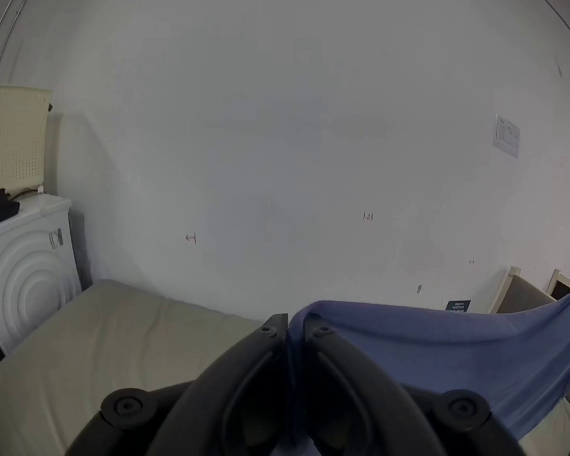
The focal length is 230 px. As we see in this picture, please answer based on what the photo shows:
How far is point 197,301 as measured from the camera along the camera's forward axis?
92.2 cm

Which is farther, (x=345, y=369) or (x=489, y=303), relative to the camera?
(x=489, y=303)

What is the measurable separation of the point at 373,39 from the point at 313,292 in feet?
3.323

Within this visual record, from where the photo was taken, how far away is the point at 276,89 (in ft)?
2.221

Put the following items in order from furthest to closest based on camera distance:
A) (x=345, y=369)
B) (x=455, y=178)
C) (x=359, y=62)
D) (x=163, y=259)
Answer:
1. (x=163, y=259)
2. (x=455, y=178)
3. (x=359, y=62)
4. (x=345, y=369)

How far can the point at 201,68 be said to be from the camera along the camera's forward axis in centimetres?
65.7

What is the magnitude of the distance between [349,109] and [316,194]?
0.320 meters

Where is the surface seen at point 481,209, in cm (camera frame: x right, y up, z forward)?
(86.3, 7.4, 75.2)

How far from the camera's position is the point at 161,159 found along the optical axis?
759 mm

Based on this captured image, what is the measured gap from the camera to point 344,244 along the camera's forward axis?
820mm

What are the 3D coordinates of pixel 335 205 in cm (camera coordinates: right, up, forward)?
(17.5, 7.9, 78.1)

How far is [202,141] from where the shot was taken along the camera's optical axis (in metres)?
0.736

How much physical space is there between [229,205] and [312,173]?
316 millimetres

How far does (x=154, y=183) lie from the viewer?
78.6 cm

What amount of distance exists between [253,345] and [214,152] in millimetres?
771

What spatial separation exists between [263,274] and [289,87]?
0.691 meters

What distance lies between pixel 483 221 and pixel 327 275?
76.0 centimetres

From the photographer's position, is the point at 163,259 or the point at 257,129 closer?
the point at 257,129

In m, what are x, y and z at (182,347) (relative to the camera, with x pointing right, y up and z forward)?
(-0.330, -0.383, 0.621)

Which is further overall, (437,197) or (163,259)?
(163,259)

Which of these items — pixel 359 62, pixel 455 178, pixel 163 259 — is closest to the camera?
pixel 359 62

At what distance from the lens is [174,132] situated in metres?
0.728

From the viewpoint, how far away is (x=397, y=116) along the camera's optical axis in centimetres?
67.8
